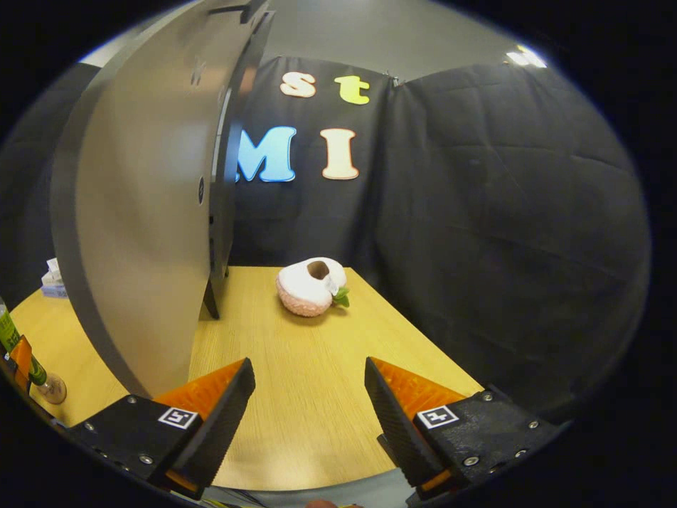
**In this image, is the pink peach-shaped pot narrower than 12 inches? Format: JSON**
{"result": true}

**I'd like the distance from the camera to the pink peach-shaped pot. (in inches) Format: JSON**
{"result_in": 18.7}

